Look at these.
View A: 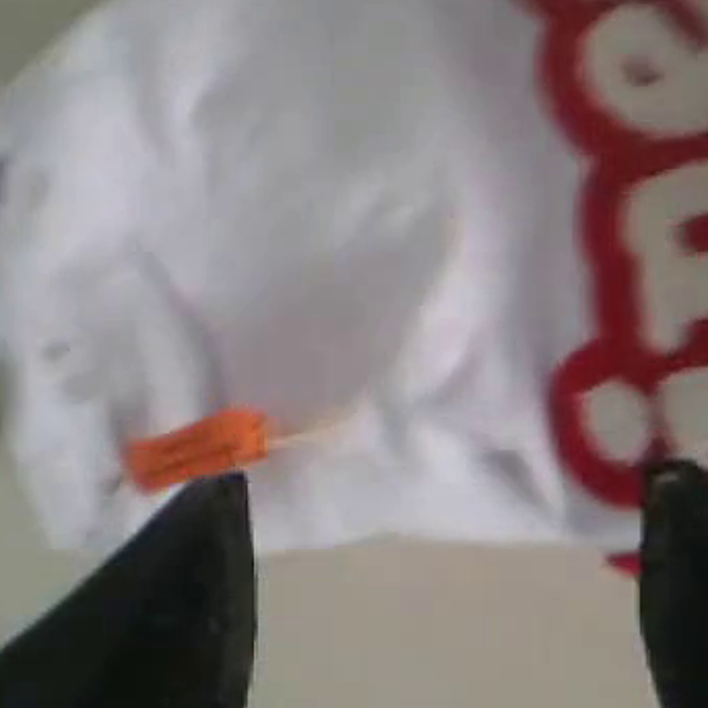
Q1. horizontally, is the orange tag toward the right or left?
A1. Left

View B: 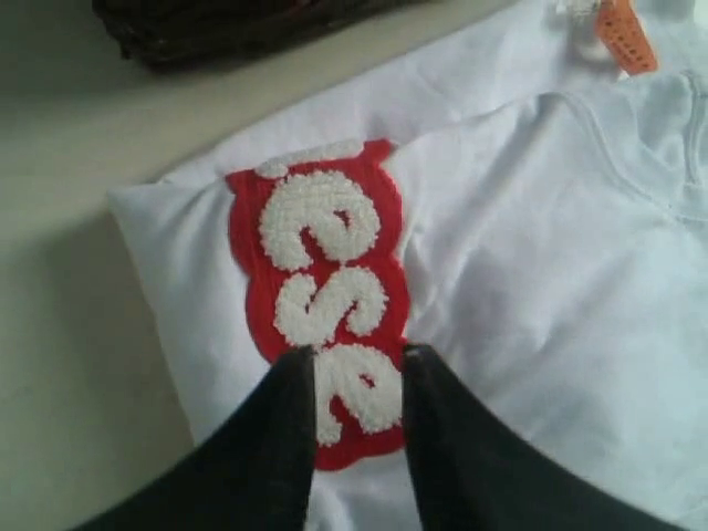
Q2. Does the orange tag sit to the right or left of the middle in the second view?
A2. Right

